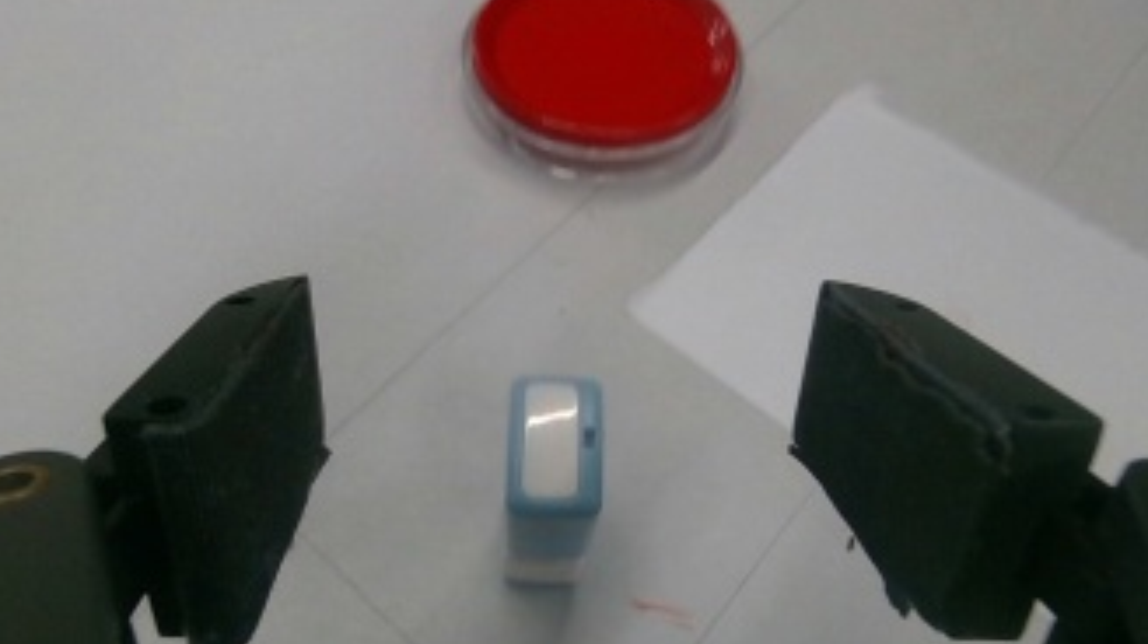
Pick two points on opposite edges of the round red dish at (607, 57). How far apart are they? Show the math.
Real size ≈ 7.3 cm
Edges: (474, 66), (736, 66)
Size in pixels = 736 - 474 = 262 px
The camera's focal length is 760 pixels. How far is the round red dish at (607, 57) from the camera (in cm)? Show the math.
Depth = focal length · real size / size in pixels = 760 · 7.3 / 262 = 21.2 cm
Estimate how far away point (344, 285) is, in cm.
19.6
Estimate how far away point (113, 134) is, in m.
0.217
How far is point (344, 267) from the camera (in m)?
0.198
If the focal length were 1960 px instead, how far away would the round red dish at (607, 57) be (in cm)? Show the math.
Depth = focal length · real size / size in pixels = 1960 · 7.3 / 262 = 54.6 cm
